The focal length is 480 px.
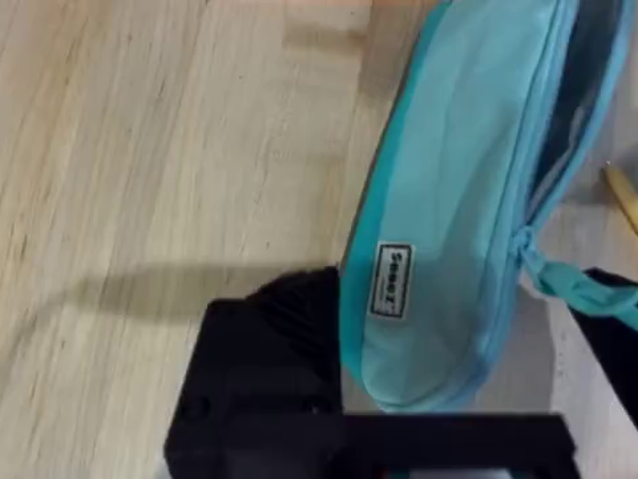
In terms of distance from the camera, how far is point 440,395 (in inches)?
7.82

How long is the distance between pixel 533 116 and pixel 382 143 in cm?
9.7

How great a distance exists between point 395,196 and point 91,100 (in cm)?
16.5

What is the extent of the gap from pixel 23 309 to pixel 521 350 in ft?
0.834

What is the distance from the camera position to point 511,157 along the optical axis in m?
0.178

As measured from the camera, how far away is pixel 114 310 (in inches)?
9.51

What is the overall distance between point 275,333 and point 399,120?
14.1 centimetres

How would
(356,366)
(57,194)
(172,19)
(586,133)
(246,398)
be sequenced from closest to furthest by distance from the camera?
(246,398) → (586,133) → (356,366) → (57,194) → (172,19)

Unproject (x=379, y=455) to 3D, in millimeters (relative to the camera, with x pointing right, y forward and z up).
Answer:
(13, 101, -46)

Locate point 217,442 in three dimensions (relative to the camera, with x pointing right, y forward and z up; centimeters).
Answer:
(-2.5, 11.9, -4.9)

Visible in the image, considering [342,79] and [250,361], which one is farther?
[342,79]

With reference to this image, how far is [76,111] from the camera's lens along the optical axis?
25.5 centimetres

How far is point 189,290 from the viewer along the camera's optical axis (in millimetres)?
247

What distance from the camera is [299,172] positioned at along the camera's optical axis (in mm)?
262

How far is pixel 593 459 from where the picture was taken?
25.4 cm

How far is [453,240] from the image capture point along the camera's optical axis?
191 mm

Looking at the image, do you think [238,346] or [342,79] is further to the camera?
[342,79]

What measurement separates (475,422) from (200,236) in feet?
0.591

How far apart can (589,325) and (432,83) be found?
0.126 m

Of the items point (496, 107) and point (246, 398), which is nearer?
point (246, 398)

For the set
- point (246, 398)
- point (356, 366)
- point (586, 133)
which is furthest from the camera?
point (356, 366)

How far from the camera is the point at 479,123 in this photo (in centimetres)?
19.4

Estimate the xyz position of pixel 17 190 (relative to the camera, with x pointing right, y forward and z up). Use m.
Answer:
(-0.148, 0.246, 0.024)
